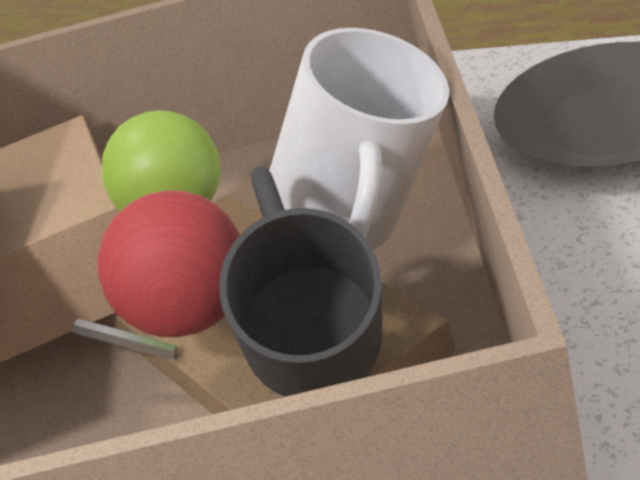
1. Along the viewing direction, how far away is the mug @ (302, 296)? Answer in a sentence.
The mug @ (302, 296) sits about 581 millimetres away.
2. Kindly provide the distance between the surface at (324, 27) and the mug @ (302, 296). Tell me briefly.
Around 253 millimetres.
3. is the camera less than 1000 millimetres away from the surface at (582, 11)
no
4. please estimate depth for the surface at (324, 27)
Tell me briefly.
770 millimetres from the camera.
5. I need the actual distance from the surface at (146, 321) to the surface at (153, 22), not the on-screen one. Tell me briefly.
approx 280 millimetres
